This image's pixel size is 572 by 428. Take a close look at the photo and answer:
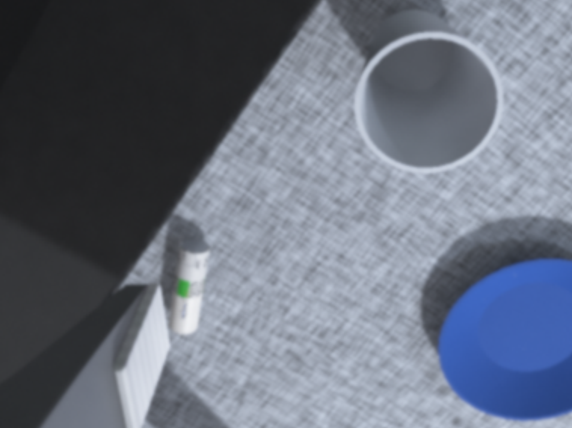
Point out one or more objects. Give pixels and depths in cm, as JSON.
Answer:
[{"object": "battery", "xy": [189, 285], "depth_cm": 55.7}, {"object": "cup", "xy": [426, 95], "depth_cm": 48.8}, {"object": "plate", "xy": [538, 339], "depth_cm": 58.5}]

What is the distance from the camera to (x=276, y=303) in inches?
23.08

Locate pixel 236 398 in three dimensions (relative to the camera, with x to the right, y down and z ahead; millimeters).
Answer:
(-39, 148, 632)

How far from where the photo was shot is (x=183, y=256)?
1.800ft

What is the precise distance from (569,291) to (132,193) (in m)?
0.818

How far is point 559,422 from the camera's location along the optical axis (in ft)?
2.062

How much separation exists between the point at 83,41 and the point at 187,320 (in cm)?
67.8

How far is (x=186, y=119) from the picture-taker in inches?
46.26

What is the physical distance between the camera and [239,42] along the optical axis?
1114 mm

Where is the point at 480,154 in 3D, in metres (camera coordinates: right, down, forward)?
(0.133, -0.041, 0.519)

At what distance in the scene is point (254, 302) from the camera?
58.7cm

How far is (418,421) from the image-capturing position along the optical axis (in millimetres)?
634

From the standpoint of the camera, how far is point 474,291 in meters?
0.546
